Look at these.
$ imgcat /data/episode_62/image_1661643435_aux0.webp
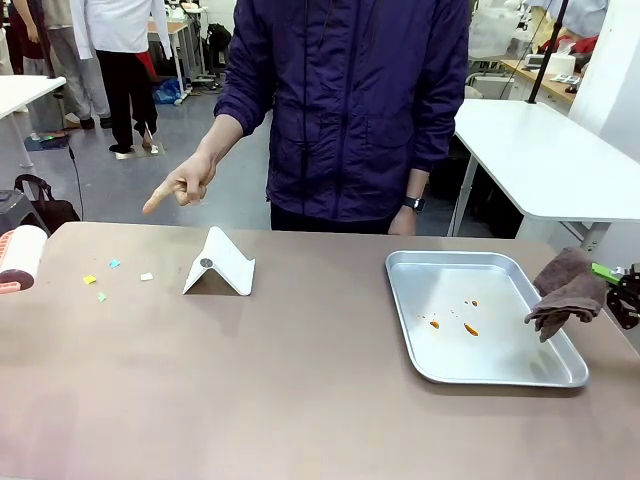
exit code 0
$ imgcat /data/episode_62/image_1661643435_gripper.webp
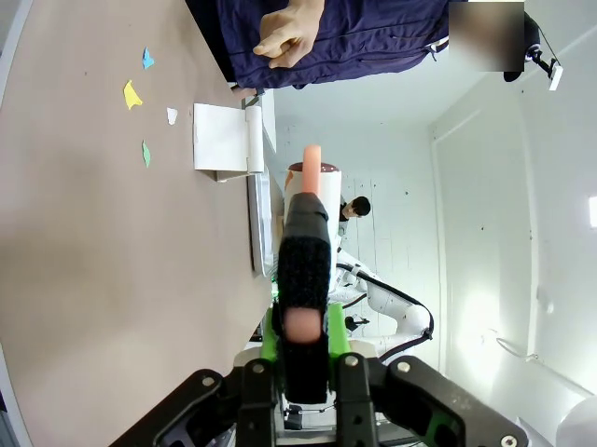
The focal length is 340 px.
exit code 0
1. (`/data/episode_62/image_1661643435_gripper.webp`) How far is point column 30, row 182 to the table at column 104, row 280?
0.10 metres
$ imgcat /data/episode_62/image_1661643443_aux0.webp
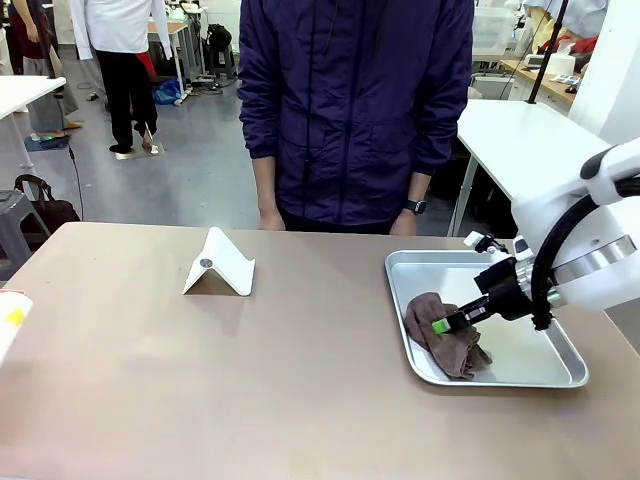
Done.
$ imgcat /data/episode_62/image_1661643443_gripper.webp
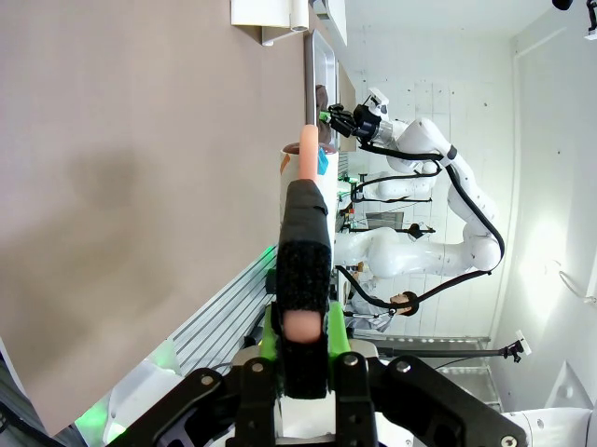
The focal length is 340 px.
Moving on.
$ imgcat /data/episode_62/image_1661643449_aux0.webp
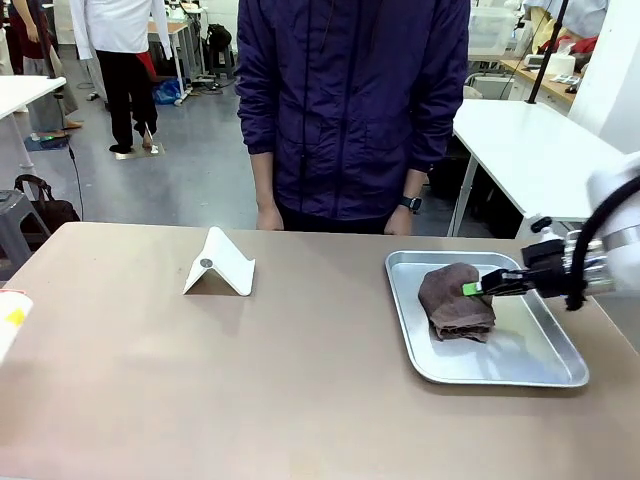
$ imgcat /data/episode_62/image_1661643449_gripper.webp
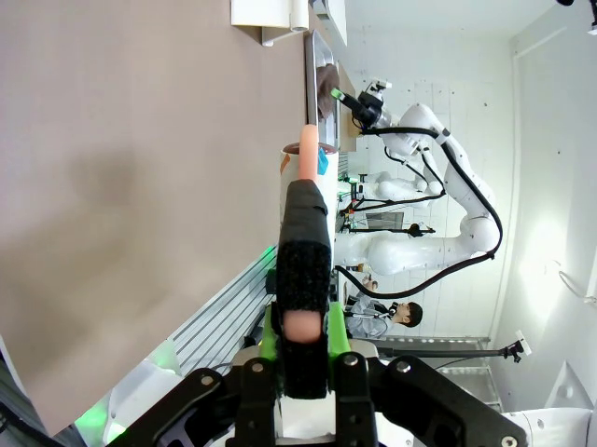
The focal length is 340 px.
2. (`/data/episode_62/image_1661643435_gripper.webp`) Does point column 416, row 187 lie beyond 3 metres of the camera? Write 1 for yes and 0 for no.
1
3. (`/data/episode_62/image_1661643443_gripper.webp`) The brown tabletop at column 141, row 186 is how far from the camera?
0.26 metres
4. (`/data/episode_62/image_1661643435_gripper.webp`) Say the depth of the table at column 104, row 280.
0.23 metres
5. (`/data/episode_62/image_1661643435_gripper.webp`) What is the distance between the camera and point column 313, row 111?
4.17 metres
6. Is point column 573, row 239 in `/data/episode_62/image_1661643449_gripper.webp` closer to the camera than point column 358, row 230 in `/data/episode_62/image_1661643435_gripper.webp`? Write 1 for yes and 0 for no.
1
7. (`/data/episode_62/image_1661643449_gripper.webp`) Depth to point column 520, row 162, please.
3.58 metres
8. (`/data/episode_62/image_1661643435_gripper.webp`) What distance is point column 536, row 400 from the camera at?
2.17 metres
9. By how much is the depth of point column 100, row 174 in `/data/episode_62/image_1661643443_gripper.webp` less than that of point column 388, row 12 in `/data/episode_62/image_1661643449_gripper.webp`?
3.15 metres
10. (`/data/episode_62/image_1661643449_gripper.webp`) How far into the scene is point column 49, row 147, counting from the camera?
0.17 metres
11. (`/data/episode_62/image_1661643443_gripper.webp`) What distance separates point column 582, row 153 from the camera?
2.19 metres
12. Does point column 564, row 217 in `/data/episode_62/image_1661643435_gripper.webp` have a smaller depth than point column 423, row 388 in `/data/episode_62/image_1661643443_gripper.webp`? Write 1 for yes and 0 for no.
0
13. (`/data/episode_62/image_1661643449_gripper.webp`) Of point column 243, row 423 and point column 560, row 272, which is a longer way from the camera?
point column 560, row 272
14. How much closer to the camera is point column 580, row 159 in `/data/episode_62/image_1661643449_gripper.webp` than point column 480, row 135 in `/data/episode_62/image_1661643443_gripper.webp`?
1.57 metres
